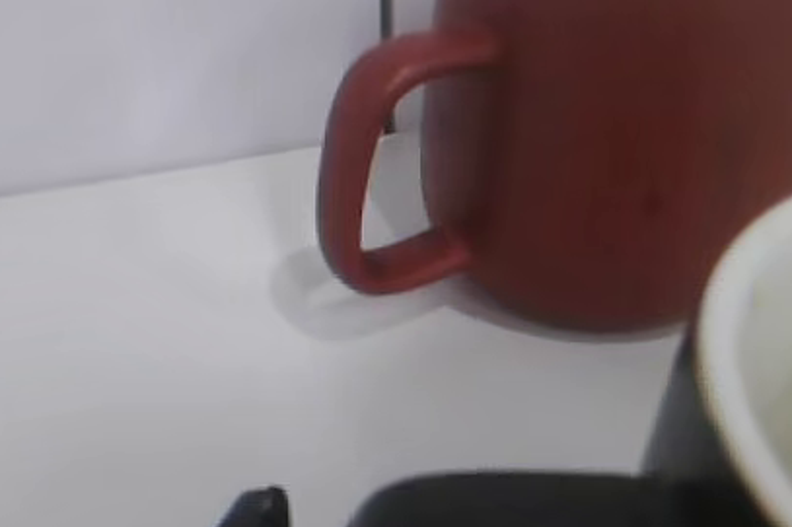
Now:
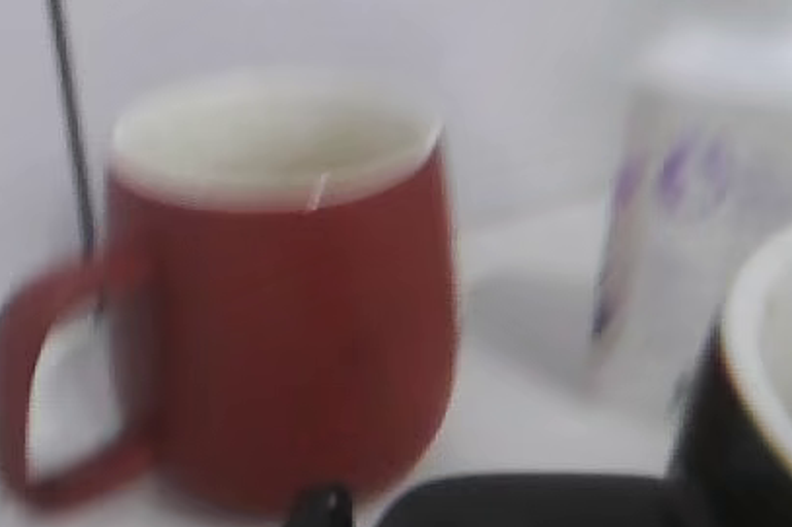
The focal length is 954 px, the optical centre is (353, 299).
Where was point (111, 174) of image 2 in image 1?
out of view
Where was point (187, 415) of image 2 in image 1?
[513, 210]
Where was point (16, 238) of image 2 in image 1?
[320, 38]
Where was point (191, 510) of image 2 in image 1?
[496, 316]
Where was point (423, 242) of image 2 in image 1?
out of view
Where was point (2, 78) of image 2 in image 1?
out of view
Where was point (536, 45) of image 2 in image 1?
out of view
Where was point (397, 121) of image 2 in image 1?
out of view
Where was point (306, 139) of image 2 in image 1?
out of view
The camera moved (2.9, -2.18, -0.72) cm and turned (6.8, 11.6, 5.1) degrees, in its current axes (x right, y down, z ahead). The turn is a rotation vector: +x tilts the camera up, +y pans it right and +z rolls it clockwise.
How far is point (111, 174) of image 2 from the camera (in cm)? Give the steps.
Same point in image 1: out of view, so can't triangulate
Depth ≈ 21.1 cm
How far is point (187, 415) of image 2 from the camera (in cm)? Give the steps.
Same point in image 1: (513, 210)
Lens distortion: small
With the camera's turn undone = (513, 210) rotated by (-6.8, -11.6, -5.1) degrees = (315, 319)
Disparity in x = 315 - 187 = 128 px
Pixels from centre = 315 - 353 = -38 px
Depth = (focal length · move right - pixels from centre · move ahead) / disparity = (954 · 2.9 - (-38) · (-0.72)) / 128 = (2766.6 - 27.36) / 128 = 2739.24 / 128 = 21.4 cm
